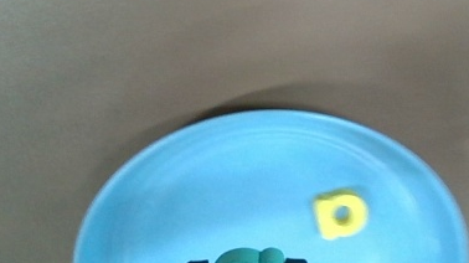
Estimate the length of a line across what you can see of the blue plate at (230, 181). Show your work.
True size: about 18.1 cm
Opposite edges: (81, 229), (463, 222)
Apparent size = sqrt((463 - 81)^2 + (229 - 222)^2) = 382 px
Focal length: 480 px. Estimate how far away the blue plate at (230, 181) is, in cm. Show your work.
Depth = focal length * true size / apparent size = 480 * 18.1 / 382 = 22.7 cm
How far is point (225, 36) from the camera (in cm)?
21.7
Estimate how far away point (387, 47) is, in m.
0.223
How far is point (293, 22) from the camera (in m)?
0.216
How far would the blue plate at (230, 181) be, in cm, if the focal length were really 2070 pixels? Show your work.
Depth = focal length * true size / apparent size = 2070 * 18.1 / 382 = 98.1 cm
